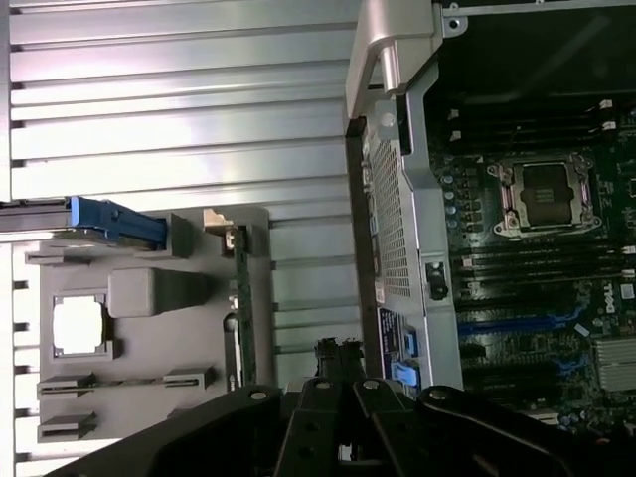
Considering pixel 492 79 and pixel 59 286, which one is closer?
pixel 492 79

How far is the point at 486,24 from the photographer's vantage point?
0.762 ft

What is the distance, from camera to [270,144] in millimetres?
388

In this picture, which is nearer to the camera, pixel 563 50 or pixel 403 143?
pixel 403 143

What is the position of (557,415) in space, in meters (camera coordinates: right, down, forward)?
(0.211, 0.151, 0.338)

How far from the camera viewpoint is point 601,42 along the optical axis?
27.2 centimetres

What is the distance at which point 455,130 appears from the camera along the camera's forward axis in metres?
0.363

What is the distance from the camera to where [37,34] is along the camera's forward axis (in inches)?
15.72

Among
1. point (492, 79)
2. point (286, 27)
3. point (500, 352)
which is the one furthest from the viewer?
point (286, 27)

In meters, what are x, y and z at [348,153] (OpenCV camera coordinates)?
(0.030, -0.085, 0.369)

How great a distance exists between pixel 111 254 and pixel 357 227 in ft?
0.761

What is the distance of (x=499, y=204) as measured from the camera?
0.361m

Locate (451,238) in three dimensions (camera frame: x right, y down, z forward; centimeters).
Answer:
(12.4, -0.4, 35.9)

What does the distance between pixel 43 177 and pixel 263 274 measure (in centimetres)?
24.3

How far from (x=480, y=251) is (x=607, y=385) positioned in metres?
0.162

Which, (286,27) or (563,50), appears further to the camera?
(286,27)

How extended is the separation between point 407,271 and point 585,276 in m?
0.227

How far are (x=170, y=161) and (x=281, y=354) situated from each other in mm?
217

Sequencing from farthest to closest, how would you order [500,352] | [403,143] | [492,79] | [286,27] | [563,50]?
[286,27] > [500,352] > [492,79] > [563,50] > [403,143]

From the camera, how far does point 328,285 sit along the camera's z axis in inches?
14.71

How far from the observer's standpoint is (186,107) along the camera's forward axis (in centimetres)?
39.1

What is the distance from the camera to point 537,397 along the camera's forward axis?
0.347 m

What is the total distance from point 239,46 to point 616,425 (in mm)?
506
